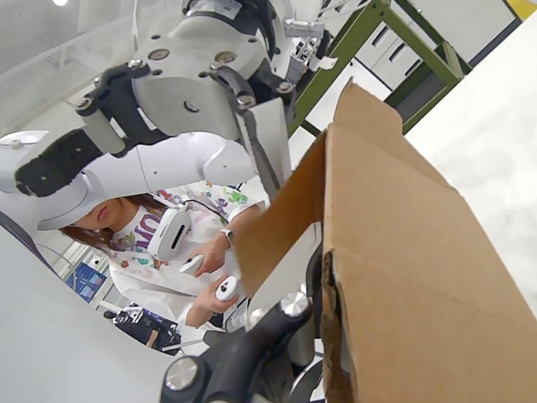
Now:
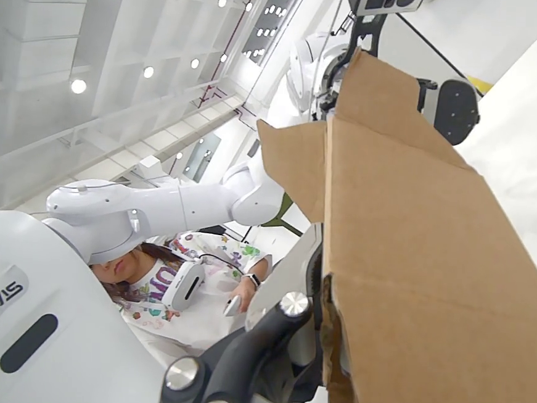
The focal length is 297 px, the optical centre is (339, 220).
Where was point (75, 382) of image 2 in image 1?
[24, 379]
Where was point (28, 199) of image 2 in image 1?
[24, 125]
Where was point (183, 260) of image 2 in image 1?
[166, 206]
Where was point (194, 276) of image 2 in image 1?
[179, 224]
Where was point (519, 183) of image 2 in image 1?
out of view
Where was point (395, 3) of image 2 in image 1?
out of view
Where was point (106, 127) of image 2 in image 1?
[94, 43]
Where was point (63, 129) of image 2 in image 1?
[49, 48]
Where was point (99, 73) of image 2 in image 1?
out of view
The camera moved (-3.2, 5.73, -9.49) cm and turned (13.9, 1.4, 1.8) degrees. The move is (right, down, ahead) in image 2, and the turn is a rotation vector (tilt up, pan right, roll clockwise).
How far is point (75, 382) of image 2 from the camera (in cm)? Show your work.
Match in image 1: (24, 379)
Lens distortion: too large to triangulate
Depth: about 32.9 cm
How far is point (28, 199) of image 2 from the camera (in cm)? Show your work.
Match in image 1: (24, 125)
Lens distortion: too large to triangulate
Depth: about 431.7 cm
